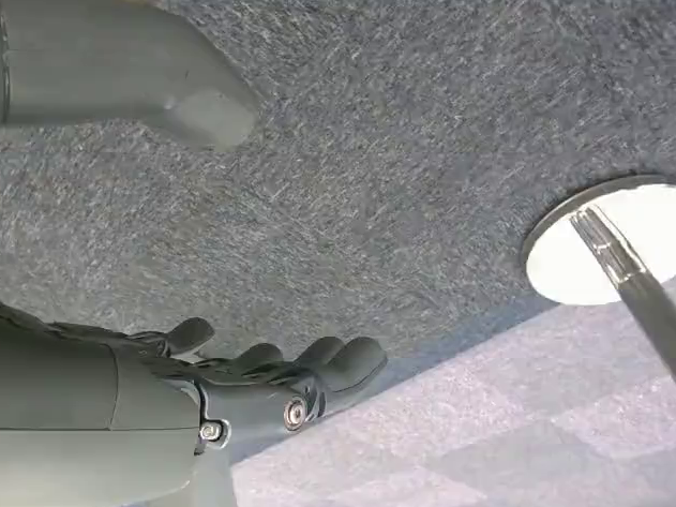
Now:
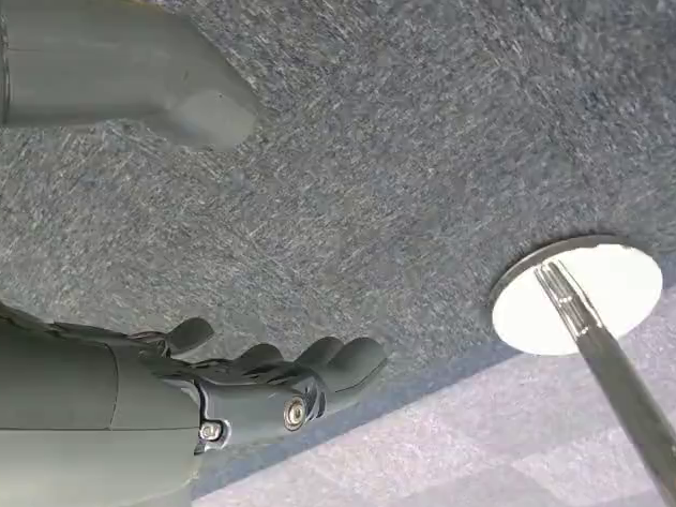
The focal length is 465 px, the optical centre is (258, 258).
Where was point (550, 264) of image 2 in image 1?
[586, 209]
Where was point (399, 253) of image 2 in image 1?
[426, 207]
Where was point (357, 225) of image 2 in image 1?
[382, 181]
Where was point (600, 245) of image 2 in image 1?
[642, 186]
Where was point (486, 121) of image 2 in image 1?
[516, 60]
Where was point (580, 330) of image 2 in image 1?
[621, 277]
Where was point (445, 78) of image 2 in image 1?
[469, 16]
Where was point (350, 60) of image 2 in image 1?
[368, 4]
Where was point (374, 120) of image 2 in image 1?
[395, 68]
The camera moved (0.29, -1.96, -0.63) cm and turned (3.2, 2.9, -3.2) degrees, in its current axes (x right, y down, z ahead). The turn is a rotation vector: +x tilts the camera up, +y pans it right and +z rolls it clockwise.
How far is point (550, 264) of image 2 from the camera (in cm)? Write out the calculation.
Match in image 1: (586, 209)
Lens distortion: small
Corrected for the turn = (586, 209) rotated by (-3.2, -2.9, 3.2) degrees = (552, 253)
Shift in y = 253 − 264 = -11 px
Pixels from centre = 253 − 258 = -5 px
Depth = (focal length × move down − pixels from centre × move ahead) ÷ shift = (465 × (-1.96) − (-5) × (-0.63)) ÷ (-11) = (-911.4 − 3.15) ÷ (-11) = -914.55 ÷ (-11) = 83.1 cm
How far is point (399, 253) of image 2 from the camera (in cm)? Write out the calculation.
Match in image 1: (426, 207)
Lens distortion: small
Corrected for the turn = (426, 207) rotated by (-3.2, -2.9, 3.2) degrees = (401, 242)
Shift in y = 242 − 253 = -11 px
Pixels from centre = 242 − 258 = -16 px
Depth = (focal length × move down − pixels from centre × move ahead) ÷ shift = (465 × (-1.96) − (-16) × (-0.63)) ÷ (-11) = (-911.4 − 10.08) ÷ (-11) = -921.48 ÷ (-11) = 83.8 cm
